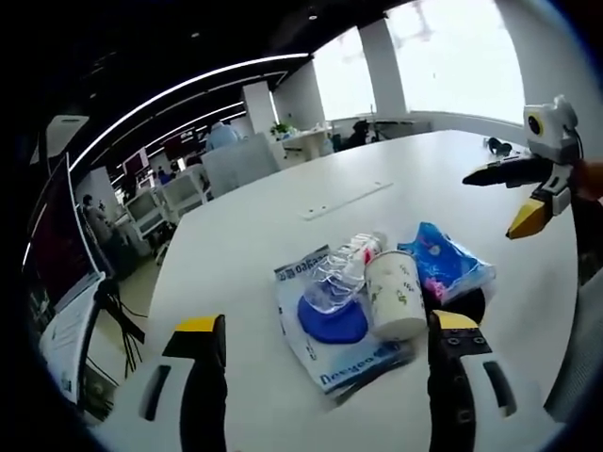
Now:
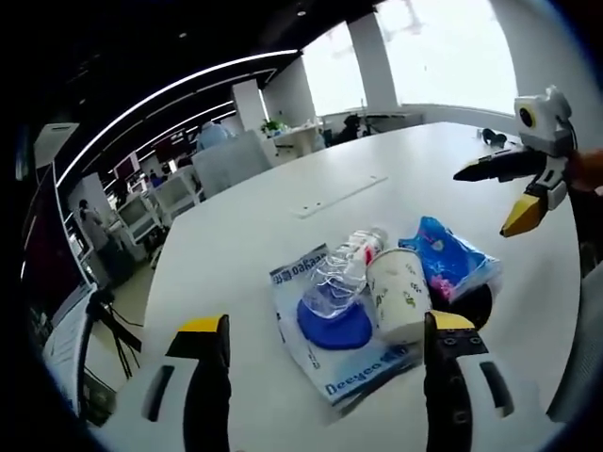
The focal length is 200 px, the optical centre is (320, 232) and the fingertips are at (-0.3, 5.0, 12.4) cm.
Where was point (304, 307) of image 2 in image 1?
[305, 303]
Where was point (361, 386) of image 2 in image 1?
[353, 377]
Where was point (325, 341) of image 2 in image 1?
[324, 335]
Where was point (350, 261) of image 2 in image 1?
[349, 261]
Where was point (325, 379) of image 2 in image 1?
[321, 371]
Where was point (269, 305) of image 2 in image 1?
[272, 300]
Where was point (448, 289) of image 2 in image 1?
[441, 291]
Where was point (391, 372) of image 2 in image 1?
[383, 366]
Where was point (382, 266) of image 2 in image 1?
[379, 266]
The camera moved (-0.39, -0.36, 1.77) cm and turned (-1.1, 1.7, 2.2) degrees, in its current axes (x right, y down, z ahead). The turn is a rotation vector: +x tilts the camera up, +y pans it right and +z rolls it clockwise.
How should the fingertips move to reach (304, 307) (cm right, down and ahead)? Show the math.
Same point in image 1: (305, 303)
Lens distortion: small
Without the rotation = (305, 303) rotated by (1.1, -1.7, -2.2) degrees = (302, 300)
Disparity in y = 300 - 307 = -7 px, too small to triangulate
Depth by eye: about 23.8 cm
Right of the camera: about -2.0 cm
Down from the camera: about 9.5 cm
From the fingertips = (right, down, depth) - fingertips = (-2.0, 9.5, 23.8) - (-0.3, 5.0, 12.4) = (-1.7, 4.5, 11.4) cm
If I closed now, would that point be between the fingertips? no
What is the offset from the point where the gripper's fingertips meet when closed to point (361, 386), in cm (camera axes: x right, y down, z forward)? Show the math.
Same point in image 1: (353, 377)
Lens distortion: too large to triangulate
Depth by eye: about 13.4 cm
Right of the camera: about 3.6 cm
Down from the camera: about 13.6 cm
From the fingertips = (right, down, depth) - fingertips = (3.6, 13.6, 13.4) - (-0.3, 5.0, 12.4) = (3.9, 8.6, 1.0) cm
If I closed now, would that point be between the fingertips? no
